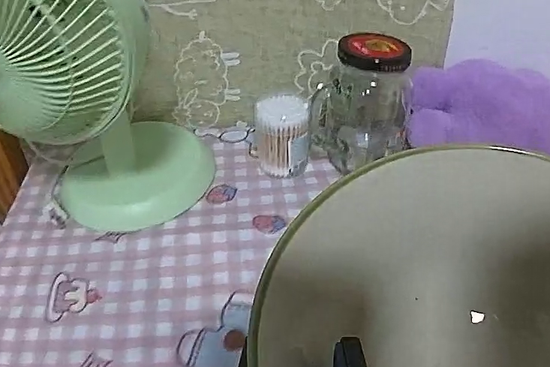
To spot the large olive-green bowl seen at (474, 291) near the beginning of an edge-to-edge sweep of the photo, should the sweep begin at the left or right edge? right
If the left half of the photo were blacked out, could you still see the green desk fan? no
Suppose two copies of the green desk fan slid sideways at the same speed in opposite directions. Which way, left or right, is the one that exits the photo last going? right
